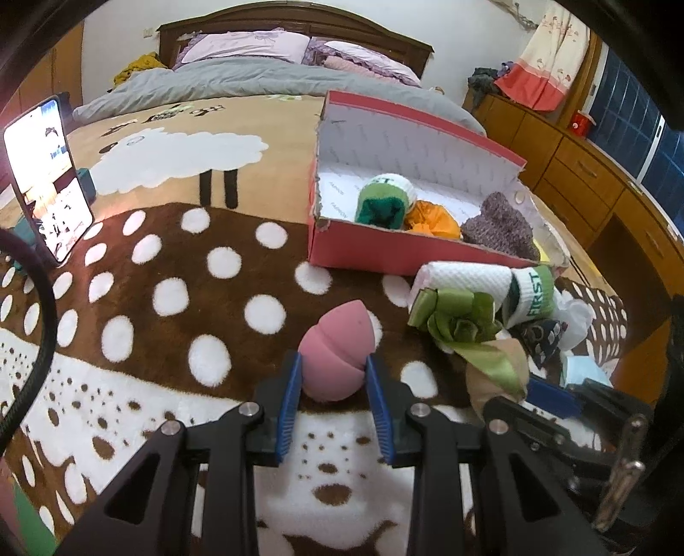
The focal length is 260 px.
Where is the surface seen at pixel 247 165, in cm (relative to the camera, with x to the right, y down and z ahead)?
(-9.5, -14.5, 26.4)

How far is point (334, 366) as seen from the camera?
0.115m

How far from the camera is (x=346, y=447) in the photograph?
123mm

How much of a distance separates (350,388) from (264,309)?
0.076 metres

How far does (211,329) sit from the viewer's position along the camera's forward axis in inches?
5.68

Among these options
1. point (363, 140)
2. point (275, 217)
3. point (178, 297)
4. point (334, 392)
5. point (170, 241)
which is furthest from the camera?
point (363, 140)

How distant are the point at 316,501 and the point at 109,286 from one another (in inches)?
7.54

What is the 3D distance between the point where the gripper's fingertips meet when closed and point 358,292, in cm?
7.1

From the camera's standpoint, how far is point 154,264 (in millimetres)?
156

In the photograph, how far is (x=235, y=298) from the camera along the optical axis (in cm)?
16.2

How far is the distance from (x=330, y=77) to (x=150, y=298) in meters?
0.940

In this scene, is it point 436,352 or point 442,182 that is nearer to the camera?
point 436,352

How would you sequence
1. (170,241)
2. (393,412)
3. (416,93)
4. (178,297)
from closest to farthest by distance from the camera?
(393,412) < (178,297) < (170,241) < (416,93)

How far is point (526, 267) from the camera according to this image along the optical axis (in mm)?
184

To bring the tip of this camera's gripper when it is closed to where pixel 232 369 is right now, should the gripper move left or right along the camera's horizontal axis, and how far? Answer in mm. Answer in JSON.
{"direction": "left", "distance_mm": 54}

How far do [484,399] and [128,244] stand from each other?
10.78 inches

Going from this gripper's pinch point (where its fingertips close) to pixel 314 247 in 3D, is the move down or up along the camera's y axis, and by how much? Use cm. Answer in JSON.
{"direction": "up", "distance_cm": 6.5}

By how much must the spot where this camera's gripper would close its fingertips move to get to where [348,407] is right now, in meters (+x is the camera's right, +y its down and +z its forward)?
(0.010, 0.030, 0.006)

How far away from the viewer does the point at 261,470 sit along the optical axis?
0.106 meters

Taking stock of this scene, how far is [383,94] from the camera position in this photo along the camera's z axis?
0.708 m

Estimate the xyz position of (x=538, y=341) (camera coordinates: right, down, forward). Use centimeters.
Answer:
(18.2, 4.3, 17.3)

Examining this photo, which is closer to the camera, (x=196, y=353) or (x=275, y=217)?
(x=196, y=353)

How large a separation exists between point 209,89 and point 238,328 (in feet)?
2.894

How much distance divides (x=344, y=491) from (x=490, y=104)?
7.647 ft

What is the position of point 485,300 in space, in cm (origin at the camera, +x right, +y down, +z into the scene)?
(10.1, 0.5, 14.9)

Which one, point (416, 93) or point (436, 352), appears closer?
point (436, 352)

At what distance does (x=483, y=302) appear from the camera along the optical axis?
0.149 meters
